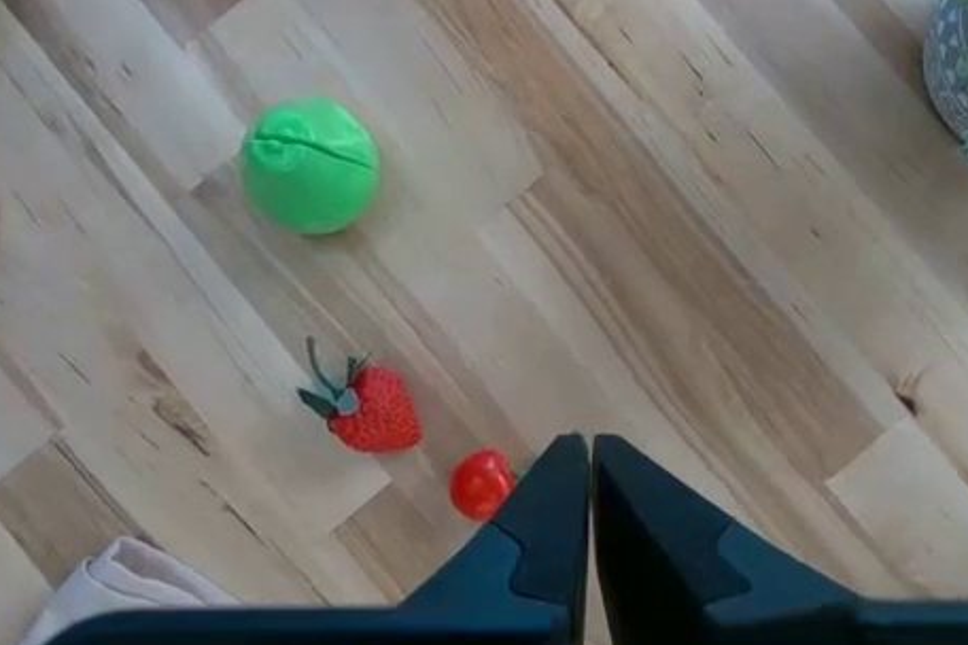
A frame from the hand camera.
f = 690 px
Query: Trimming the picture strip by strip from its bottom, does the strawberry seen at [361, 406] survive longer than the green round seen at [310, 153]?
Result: no
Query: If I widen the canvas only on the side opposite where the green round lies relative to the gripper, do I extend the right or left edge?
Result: right
